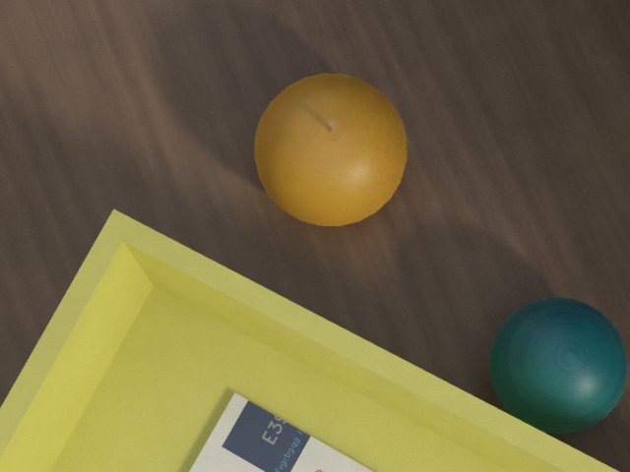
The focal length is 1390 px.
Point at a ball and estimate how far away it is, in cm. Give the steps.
Pixel: (558, 365)
Edges: (498, 332), (619, 397)
Size in the image = sqrt((619 - 498)^2 + (397 - 332)^2) = 137 px
Actual size ≈ 6.5 cm
Depth = focal length * actual size / size in the image = 1390 * 6.5 / 137 = 65.9 cm
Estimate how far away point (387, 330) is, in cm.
71.6
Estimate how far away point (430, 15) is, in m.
0.751
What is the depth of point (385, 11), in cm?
75.1
